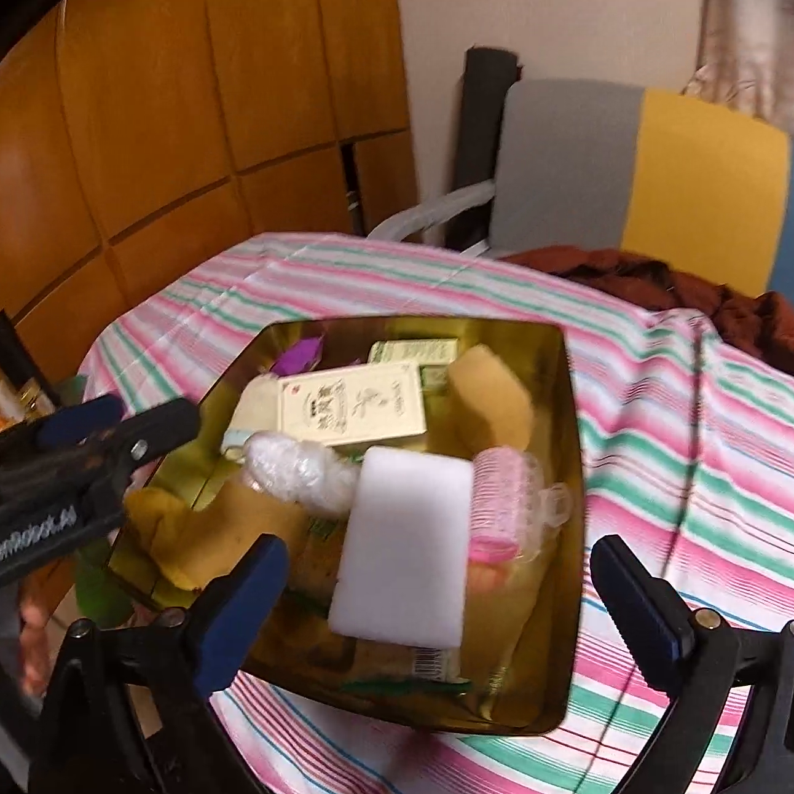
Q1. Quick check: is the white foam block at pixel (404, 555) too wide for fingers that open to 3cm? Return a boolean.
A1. True

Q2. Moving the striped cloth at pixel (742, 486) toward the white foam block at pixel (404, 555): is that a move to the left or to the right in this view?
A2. Left

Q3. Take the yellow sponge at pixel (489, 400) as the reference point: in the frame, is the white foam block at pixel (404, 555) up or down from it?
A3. Down

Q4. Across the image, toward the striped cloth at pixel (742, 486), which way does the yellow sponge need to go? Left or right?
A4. Right

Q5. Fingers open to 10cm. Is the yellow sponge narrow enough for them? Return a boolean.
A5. True

